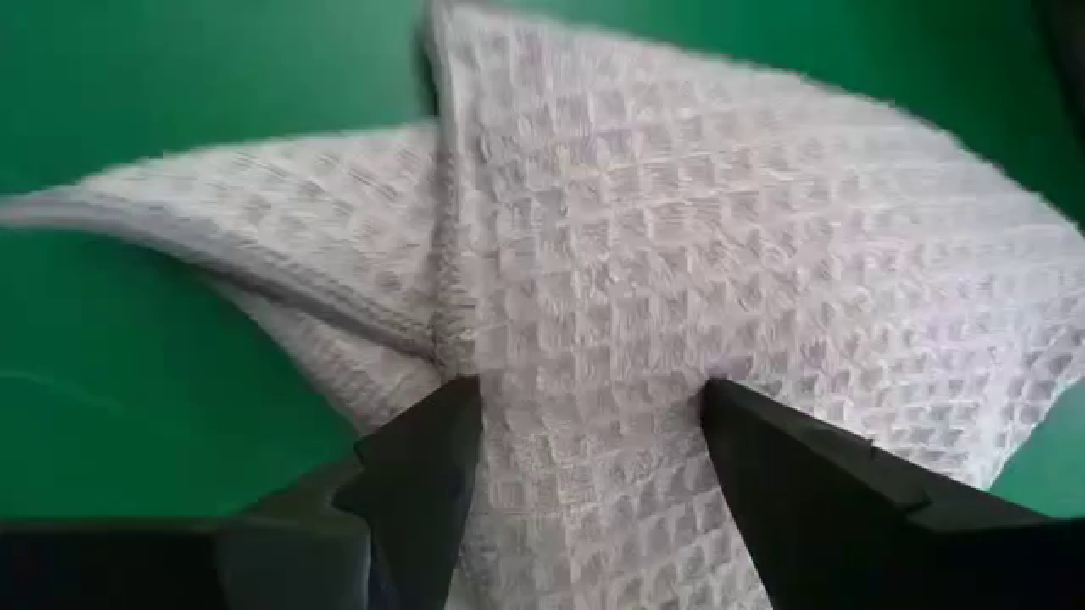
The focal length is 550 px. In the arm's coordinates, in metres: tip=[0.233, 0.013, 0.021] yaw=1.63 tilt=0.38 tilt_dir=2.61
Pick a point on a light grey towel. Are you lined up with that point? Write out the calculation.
Light grey towel: at (712, 255)
Spot straight below the gripper: (602, 400)
Offset right in the image ≈ 0.019 m
Offset up in the image ≈ 0.028 m
Image right, in the arm's axes = (cos(yaw), sin(yaw)) = (cos(1.63), sin(1.63)) = (-0.059, 0.998)
Image up, in the arm's axes = (-sin(yaw), cos(yaw)) = (-0.998, -0.059)
Move = offset right × image right + offset up × image up = 0.019 × (-0.059, 0.998) + 0.028 × (-0.998, -0.059) = (-0.029, 0.017) m
Target = tip + move = (0.233, 0.013) + (-0.029, 0.017) = (0.204, 0.030) m
Length of the move = √((-0.029)² + 0.017²) = 0.034 m
Lined up (within 0.02 m)? 0.034 ≥ 0.02, so no
